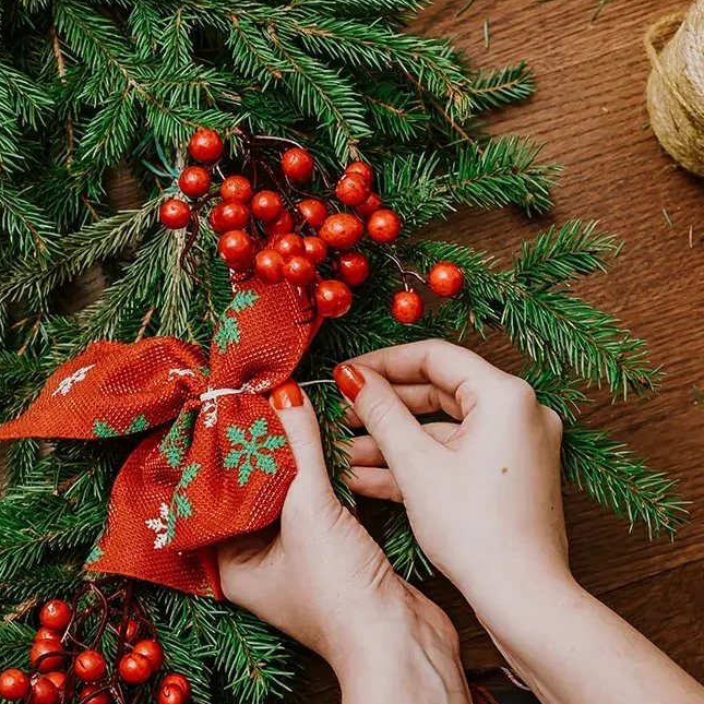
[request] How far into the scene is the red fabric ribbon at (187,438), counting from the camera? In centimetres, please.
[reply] Around 57.2 cm.
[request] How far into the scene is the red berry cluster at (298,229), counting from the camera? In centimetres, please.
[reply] Around 56.7 cm.
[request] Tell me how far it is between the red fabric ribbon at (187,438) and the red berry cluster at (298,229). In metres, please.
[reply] Straight line: 0.103 m.
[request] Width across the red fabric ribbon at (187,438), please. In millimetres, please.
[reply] That'd be about 145 mm.
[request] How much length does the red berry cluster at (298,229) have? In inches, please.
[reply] It's about 5.0 in long.
